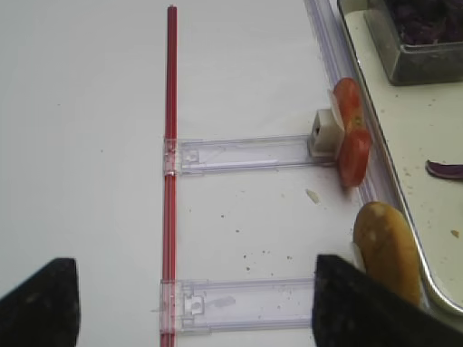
How far is the tomato slice at (353, 155) displaced sideways from the gripper fingers (centimeters)? 12.5 centimeters to the right to line up with the tomato slice at (353, 155).
How far must the jaws travel forward to reach the level of the tomato slice at (353, 155) (centimeters)? 22.3 centimeters ahead.
